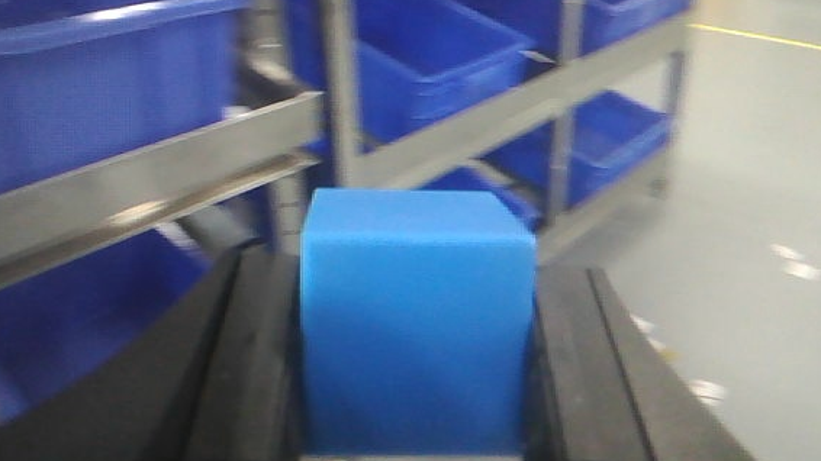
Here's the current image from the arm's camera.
Camera distance of the blue block located at <415, 319>? Answer in centimetres. Tell me briefly.
Along the camera's viewing axis, the blue block located at <415, 319> is 9.9 centimeters out.
Tell me if the blue block located at <415, 319> is wider than 5 centimeters.
nope
